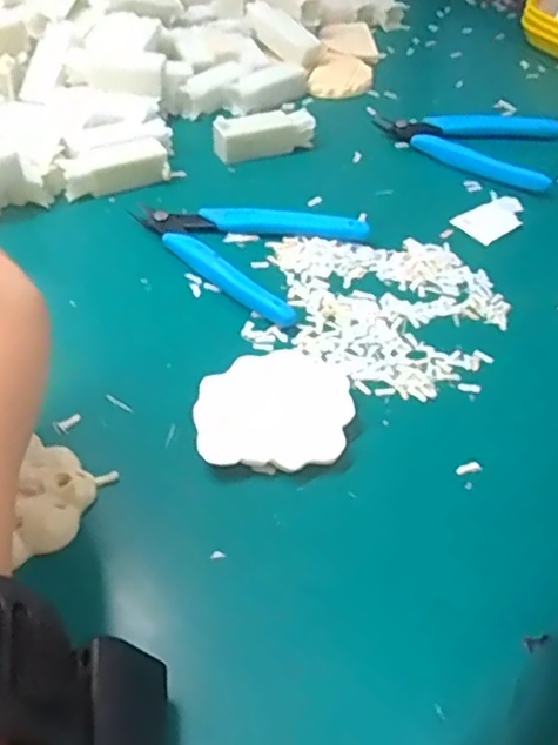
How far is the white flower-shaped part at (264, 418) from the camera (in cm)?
29.8
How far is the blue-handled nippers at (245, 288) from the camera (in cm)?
37.9
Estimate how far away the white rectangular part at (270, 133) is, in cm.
45.3
